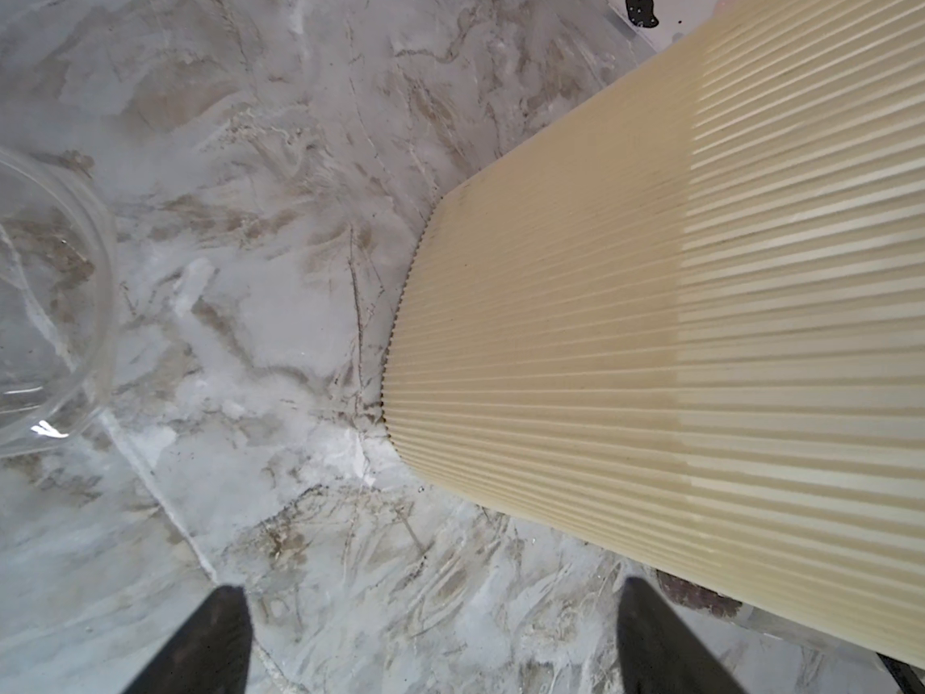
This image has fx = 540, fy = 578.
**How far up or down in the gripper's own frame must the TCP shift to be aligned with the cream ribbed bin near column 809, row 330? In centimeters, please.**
Up: 2 cm

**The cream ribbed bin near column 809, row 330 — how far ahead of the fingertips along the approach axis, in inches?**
2 in

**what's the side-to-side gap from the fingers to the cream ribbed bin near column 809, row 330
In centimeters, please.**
Right: 9 cm

